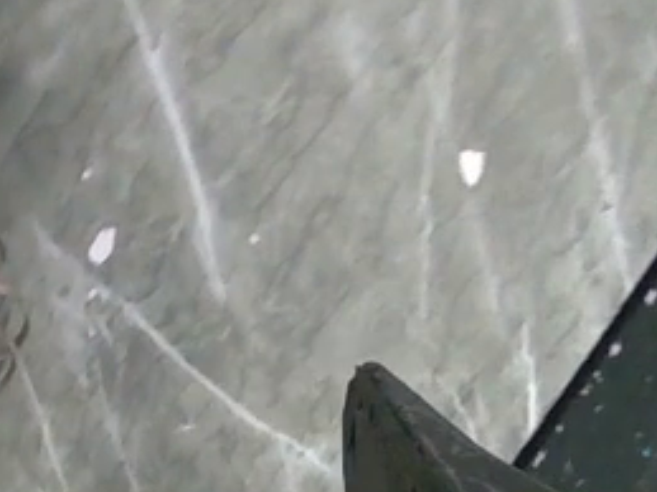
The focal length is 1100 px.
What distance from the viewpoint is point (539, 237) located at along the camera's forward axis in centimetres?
30.8

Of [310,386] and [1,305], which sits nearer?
[1,305]

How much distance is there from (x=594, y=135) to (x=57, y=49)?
16.4 cm

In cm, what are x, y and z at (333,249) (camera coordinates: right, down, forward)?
(0.0, 0.1, 26.5)

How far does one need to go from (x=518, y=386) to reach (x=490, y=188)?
0.184 feet

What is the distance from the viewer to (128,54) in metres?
0.228

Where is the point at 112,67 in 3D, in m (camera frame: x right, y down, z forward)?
(-0.045, -0.037, 0.226)

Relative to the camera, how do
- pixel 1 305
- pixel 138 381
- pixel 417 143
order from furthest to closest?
pixel 417 143, pixel 138 381, pixel 1 305

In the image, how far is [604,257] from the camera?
325 millimetres

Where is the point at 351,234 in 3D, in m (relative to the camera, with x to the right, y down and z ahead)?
(0.005, -0.003, 0.268)

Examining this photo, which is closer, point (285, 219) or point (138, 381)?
point (138, 381)

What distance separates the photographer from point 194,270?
0.795 feet

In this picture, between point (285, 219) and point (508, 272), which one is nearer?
point (285, 219)

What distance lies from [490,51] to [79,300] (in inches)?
5.10

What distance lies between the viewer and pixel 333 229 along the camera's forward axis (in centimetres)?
26.5

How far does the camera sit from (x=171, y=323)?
9.45 inches

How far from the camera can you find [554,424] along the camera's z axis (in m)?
0.320

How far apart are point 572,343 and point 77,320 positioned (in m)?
0.154

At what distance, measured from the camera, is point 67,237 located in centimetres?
22.3

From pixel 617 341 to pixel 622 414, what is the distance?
0.022m

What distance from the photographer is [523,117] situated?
300 mm

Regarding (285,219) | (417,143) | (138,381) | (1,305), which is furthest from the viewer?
(417,143)

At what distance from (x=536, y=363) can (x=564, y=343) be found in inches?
0.47
